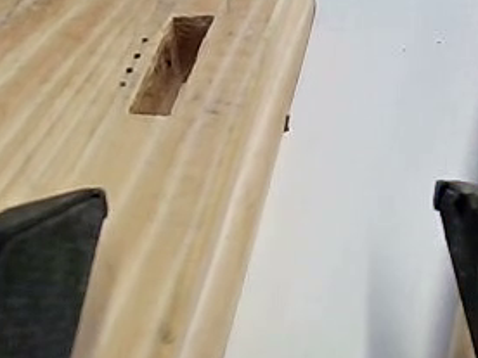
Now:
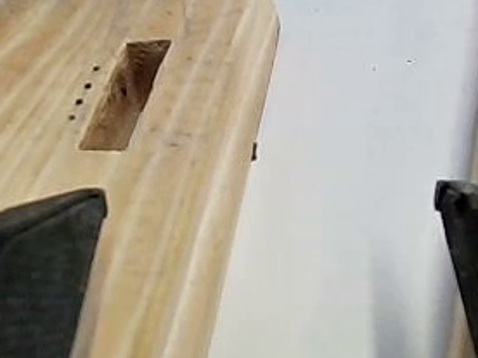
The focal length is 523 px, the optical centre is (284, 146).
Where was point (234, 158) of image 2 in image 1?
[268, 127]
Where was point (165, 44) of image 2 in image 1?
[208, 19]
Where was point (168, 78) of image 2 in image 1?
[210, 51]
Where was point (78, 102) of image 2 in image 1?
[129, 71]
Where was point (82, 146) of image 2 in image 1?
[131, 110]
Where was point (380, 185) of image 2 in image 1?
[402, 158]
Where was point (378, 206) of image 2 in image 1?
[399, 177]
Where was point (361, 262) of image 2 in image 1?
[380, 226]
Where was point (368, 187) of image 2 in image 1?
[391, 159]
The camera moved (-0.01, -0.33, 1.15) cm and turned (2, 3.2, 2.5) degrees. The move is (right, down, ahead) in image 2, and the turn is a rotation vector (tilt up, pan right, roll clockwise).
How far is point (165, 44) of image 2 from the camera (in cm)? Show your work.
Same point in image 1: (208, 19)
Lens distortion: small
Without the rotation = (208, 19) rotated by (-2, -3.2, -2.5) degrees = (174, 41)
Parallax in x = 174 - 165 = 9 px, too small to triangulate
Estimated depth ≈ 15.6 cm
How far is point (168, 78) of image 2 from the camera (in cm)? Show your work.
Same point in image 1: (210, 51)
Lens distortion: small
Without the rotation = (210, 51) rotated by (-2, -3.2, -2.5) degrees = (177, 73)
Parallax in x = 177 - 168 = 9 px, too small to triangulate
Estimated depth ≈ 14.5 cm
